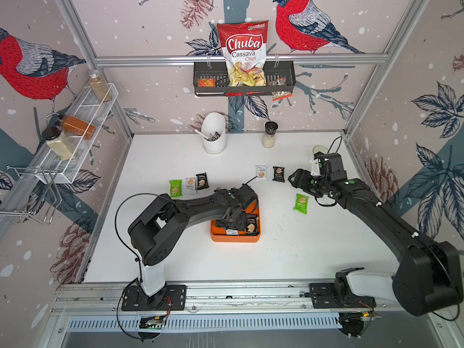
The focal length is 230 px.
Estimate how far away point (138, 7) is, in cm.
81.4
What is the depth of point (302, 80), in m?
1.074
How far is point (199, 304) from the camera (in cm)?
73.5
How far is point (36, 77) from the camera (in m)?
0.699
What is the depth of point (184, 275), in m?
0.821
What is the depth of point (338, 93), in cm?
112.2
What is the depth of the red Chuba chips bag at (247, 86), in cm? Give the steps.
Physical size ≈ 14.6 cm
Endpoints: (228, 86), (266, 86)
Size in pixels = 266 - 228 = 38 px
Depth = focal length * physical size / size in pixels = 230 * 14.6 / 38 = 88.4 cm
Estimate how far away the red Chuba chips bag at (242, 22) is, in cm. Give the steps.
Physical size ≈ 18.3 cm
Endpoints: (216, 24), (268, 20)
Size in pixels = sqrt((268 - 216)^2 + (24 - 20)^2) = 52 px
Depth = focal length * physical size / size in pixels = 230 * 18.3 / 52 = 80.9 cm
